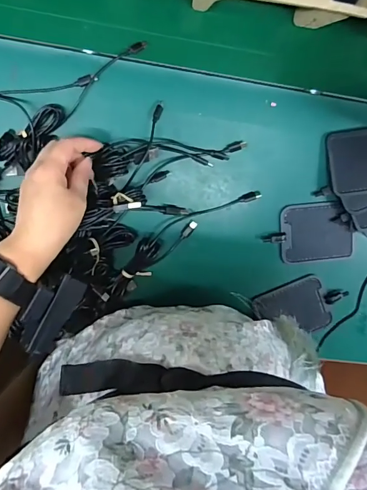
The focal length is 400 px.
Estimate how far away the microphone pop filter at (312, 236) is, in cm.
51.9
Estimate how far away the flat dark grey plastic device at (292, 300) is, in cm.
52.8
